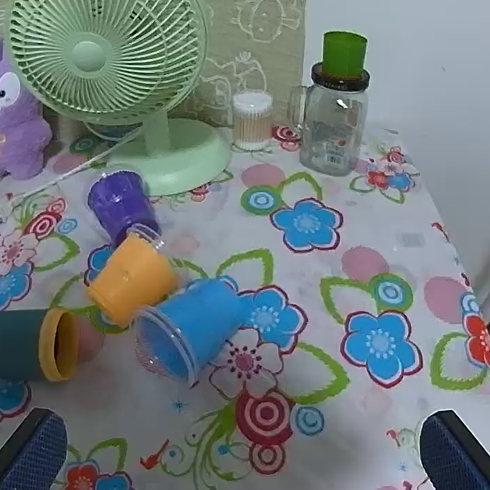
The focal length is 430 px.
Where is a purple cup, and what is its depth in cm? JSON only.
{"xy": [120, 203], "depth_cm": 44.4}
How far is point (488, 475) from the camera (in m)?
0.07
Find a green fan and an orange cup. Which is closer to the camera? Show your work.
Green fan: pixel (105, 25), depth ≈ 32.2 cm
Orange cup: pixel (139, 275), depth ≈ 38.2 cm
Compare the depths: 32.2 < 38.2
Closer: green fan
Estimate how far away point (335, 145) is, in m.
0.52
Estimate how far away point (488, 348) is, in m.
0.39
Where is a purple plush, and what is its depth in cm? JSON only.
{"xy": [12, 134], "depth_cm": 52.3}
